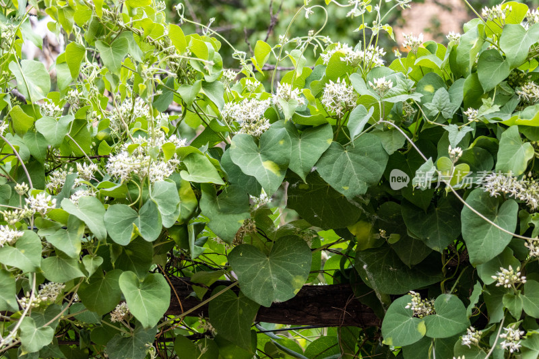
Prompt: Ignore everything else; how wide is the heart-shaped leaf at (272,269)?
Response: I'd put it at 90mm.

Prompt: What's the weathered wood log at (290,310)'s width?
Response: It's about 55mm across.

Prompt: The white flower cluster at (356,55) and the large green leaf at (395,271): which is the larger item?
Response: Larger one: the large green leaf.

Prompt: Report the point-to-point distance between the heart-shaped leaf at (272,269) and the white flower cluster at (356,55).
Response: approx 278mm

Prompt: Judging from the image, how far is the large green leaf at (395,271) from the weathered wood log at (290,310)?
Response: About 176mm, straight-line.

